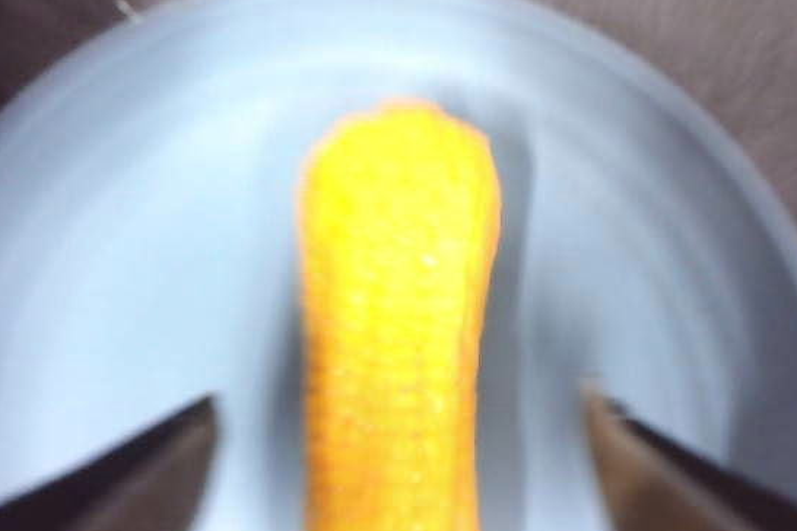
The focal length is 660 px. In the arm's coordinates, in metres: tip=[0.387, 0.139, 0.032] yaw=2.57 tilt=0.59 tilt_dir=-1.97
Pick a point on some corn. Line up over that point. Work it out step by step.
Corn: pixel (396, 417)
Going straight down, the gripper lands at: (403, 409)
Gap right in the picture ≈ 0.000 m
Gap up in the picture ≈ -0.002 m
Picture right, in the arm's axes = (cos(yaw), sin(yaw)) = (cos(2.57), sin(2.57)) = (-0.841, 0.541)
Picture up, in the arm's axes = (-sin(yaw), cos(yaw)) = (-0.541, -0.841)
Move = gap right × picture right + gap up × picture up = 0.000 × (-0.841, 0.541) + (-0.002) × (-0.541, -0.841) = (0.001, 0.002) m
New position = tip + move = (0.387, 0.139) + (0.001, 0.002) = (0.388, 0.141) m
Length of the move = √(0.001² + 0.002²) = 0.002 m
Lined up before moving (within 0.02 m)? 0.002 < 0.02, so yes
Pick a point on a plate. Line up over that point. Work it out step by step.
Plate: pixel (102, 270)
Going straight down, the gripper lands at: (403, 409)
Gap right in the picture ≈ -0.075 m
Gap up in the picture ≈ 0.031 m
Picture right, in the arm's axes = (cos(yaw), sin(yaw)) = (cos(2.57), sin(2.57)) = (-0.841, 0.541)
Picture up, in the arm's axes = (-sin(yaw), cos(yaw)) = (-0.541, -0.841)
Move = gap right × picture right + gap up × picture up = -0.075 × (-0.841, 0.541) + 0.031 × (-0.541, -0.841) = (0.046, -0.067) m
New position = tip + move = (0.387, 0.139) + (0.046, -0.067) = (0.433, 0.072) m
Length of the move = √(0.046² + (-0.067)²) = 0.081 m
Lined up before moving (within 0.02 m)? 0.081 ≥ 0.02, so no
